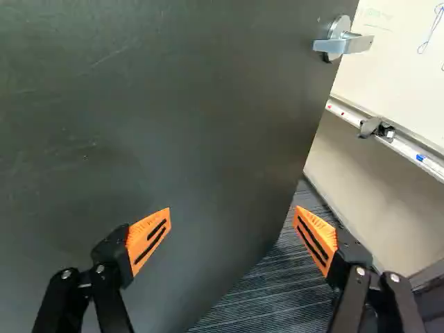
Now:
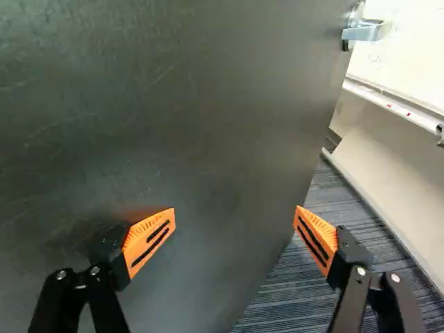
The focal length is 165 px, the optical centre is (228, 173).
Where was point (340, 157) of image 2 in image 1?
hidden
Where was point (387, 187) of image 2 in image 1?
[333, 178]
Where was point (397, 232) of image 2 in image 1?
[341, 216]
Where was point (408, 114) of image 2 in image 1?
[342, 113]
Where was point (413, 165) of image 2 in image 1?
[351, 158]
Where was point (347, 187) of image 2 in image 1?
[305, 180]
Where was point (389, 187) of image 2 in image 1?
[335, 178]
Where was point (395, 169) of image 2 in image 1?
[339, 162]
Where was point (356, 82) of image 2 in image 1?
hidden
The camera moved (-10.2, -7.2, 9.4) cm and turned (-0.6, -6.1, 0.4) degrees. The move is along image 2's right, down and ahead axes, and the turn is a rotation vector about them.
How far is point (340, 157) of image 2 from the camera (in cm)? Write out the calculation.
Same point in image 1: hidden, so can't triangulate
Depth by eye ≈ 143.3 cm
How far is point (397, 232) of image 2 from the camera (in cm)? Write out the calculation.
Same point in image 1: (341, 216)
Lens distortion: too large to triangulate
Depth by eye ≈ 93.3 cm
